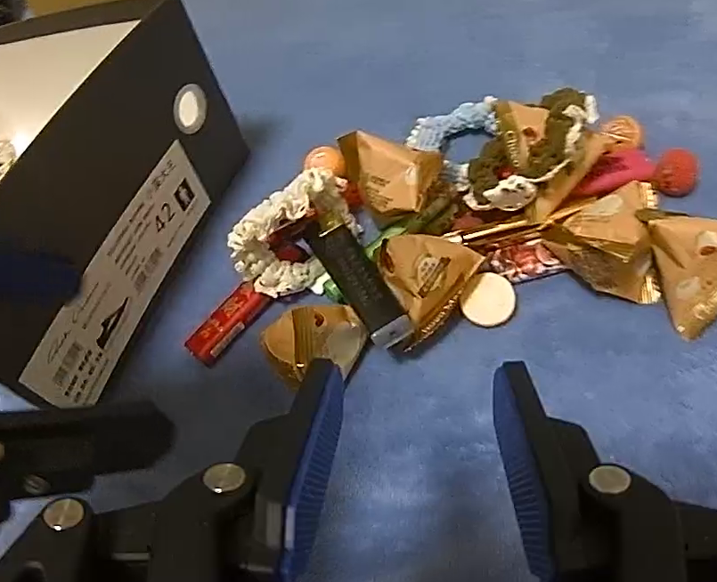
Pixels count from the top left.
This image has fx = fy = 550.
Which one's nearer, point (598, 59) or point (689, 301)? Reply in plain English. It looks like point (689, 301) is nearer.
Which one's nearer, point (473, 569) or point (524, 189)? Reply in plain English. It looks like point (473, 569) is nearer.
Which one's nearer, point (593, 488) or point (711, 248)? Reply in plain English. It looks like point (593, 488) is nearer.
What's the depth to point (239, 565)? Roughly is fine. Reply in plain English. 68 mm or so.
